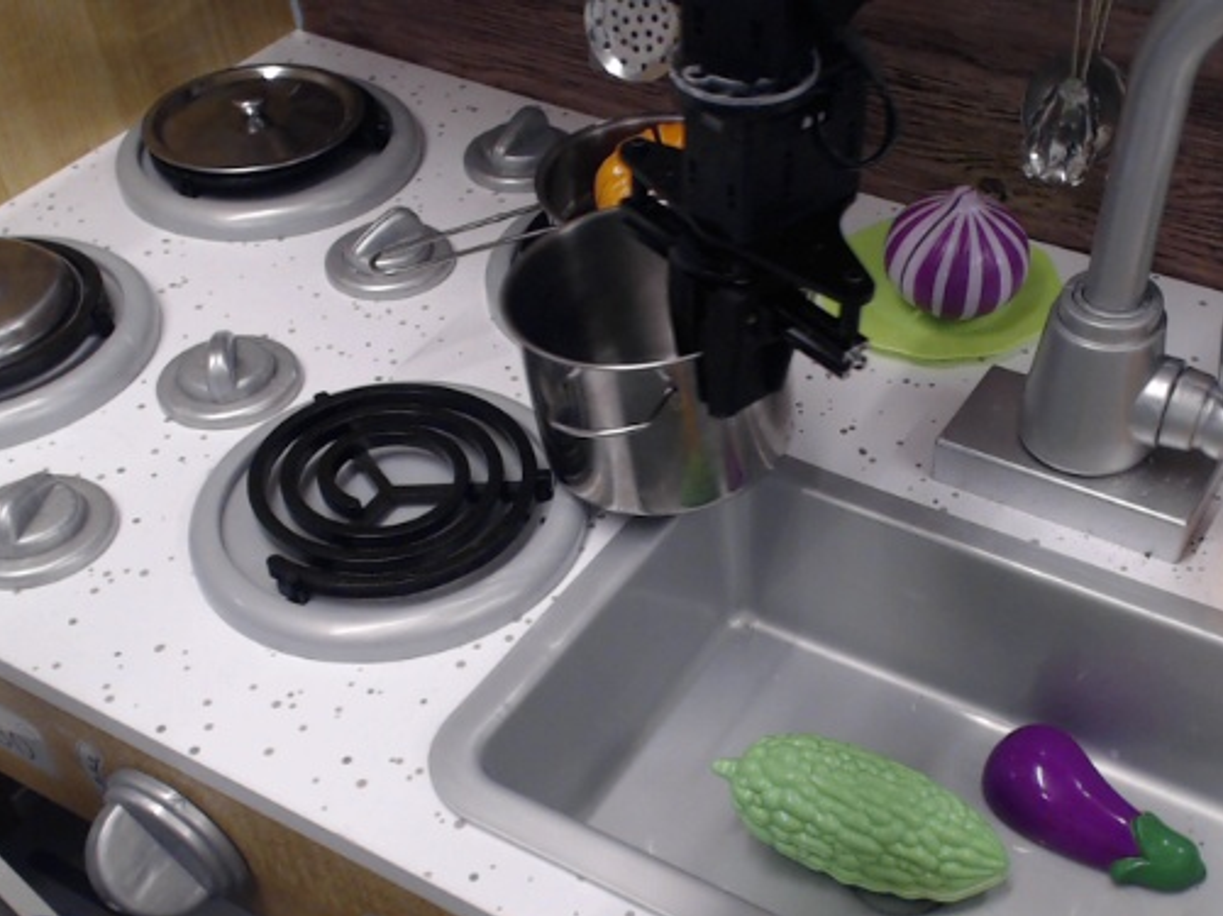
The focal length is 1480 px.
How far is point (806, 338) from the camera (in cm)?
42.3
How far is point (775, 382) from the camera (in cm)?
46.8
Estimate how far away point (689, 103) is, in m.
0.386
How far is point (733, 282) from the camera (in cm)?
42.7
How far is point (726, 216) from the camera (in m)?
0.413
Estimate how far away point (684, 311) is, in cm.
44.7
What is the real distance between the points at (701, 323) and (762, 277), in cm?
3.9
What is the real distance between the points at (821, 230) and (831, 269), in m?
0.019
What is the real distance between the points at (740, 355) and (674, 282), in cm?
3.1
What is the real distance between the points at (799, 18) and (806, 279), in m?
0.067
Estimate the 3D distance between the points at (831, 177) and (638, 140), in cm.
6.4
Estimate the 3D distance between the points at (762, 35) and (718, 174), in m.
0.044
